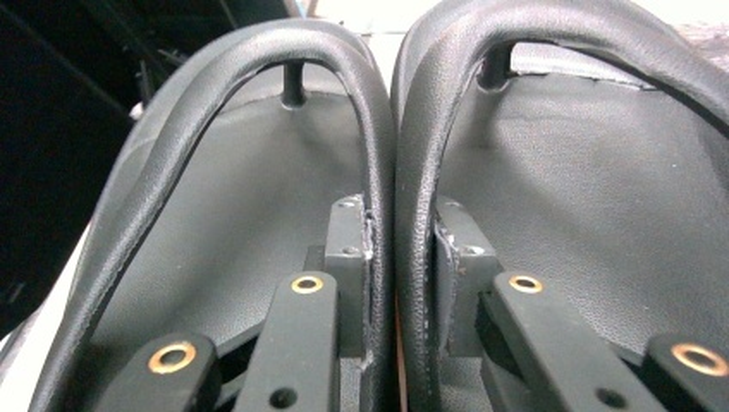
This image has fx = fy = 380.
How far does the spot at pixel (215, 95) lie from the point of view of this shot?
Looks like 0.123 metres.
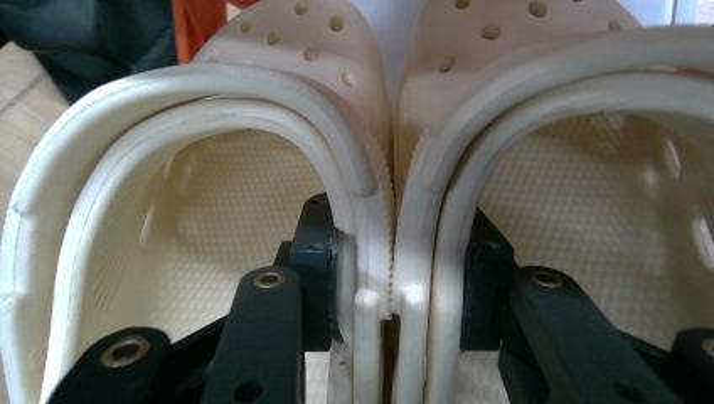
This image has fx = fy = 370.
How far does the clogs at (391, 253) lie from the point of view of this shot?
Looks like 0.084 metres.
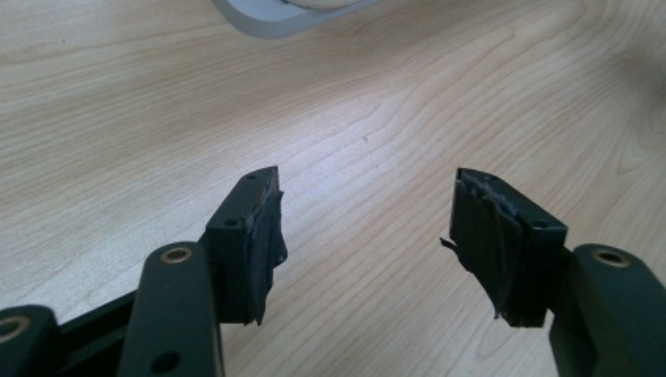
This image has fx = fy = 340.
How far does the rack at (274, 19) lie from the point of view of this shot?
Looks like 0.182 metres.
